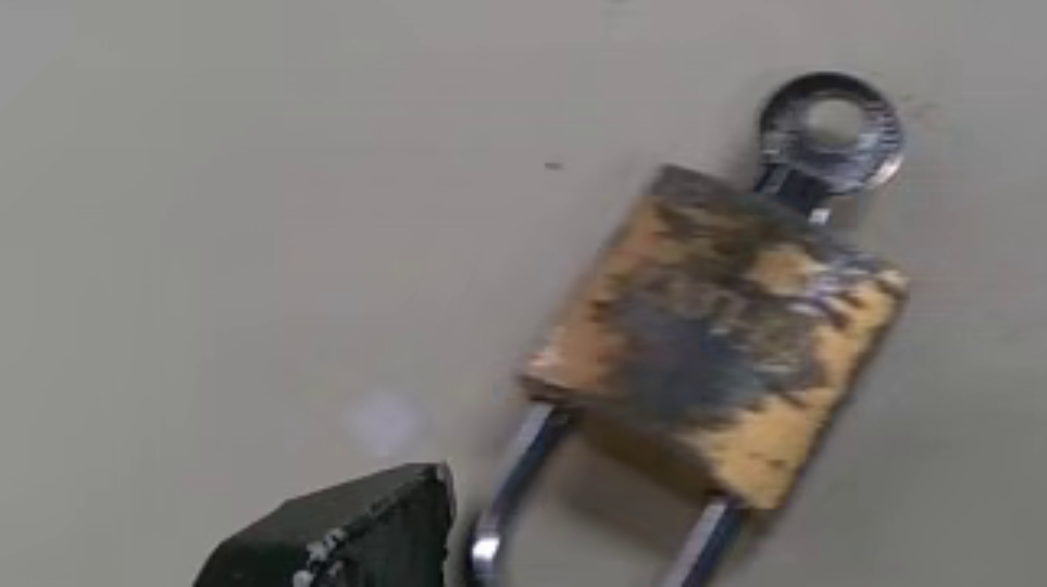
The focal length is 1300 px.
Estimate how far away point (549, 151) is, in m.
0.12
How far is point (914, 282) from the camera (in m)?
0.11
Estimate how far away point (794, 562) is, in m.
0.11
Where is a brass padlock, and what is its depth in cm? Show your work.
Location: (719, 331)
Endpoints: (575, 290), (809, 450)
Apparent size = √((809 - 575)² + (450 - 290)²) = 283 px
Physical size ≈ 2.3 cm
Distance = focal length × physical size / apparent size = 1300 × 2.3 / 283 = 10.6 cm
